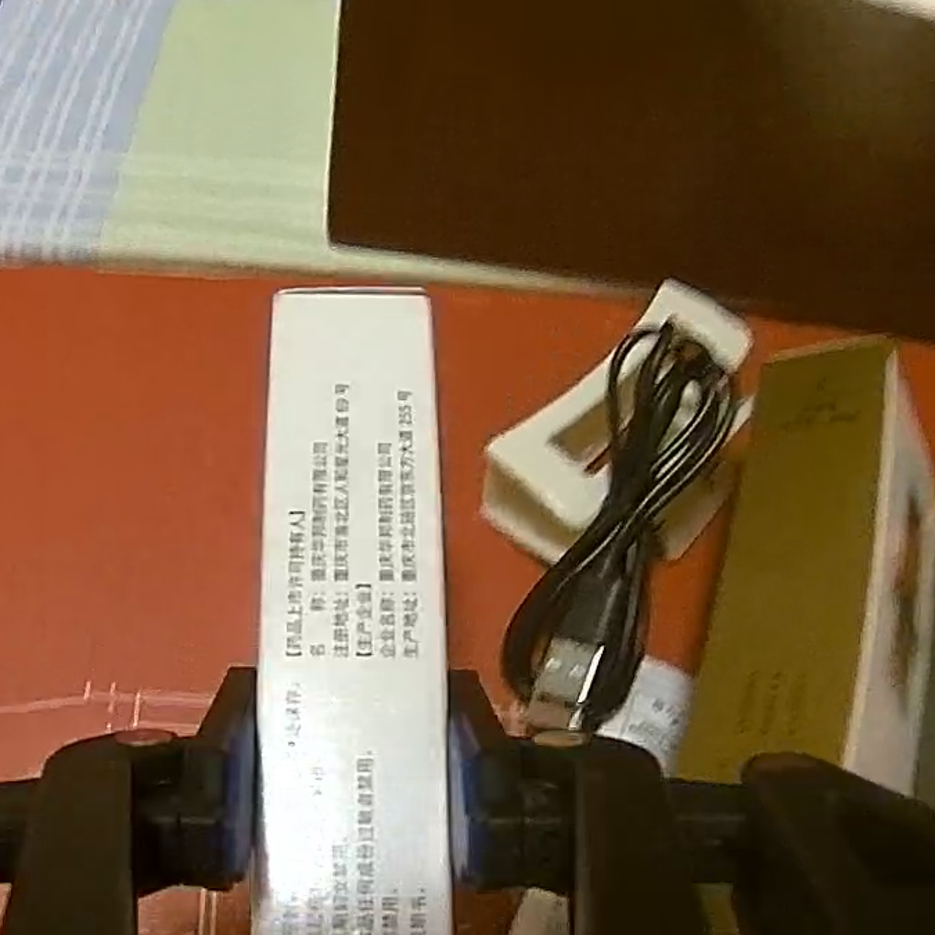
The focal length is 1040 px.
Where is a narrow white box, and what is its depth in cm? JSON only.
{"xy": [355, 809], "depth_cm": 12.4}
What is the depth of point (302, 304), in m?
0.164
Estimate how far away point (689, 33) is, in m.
0.227
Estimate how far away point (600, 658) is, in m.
0.220
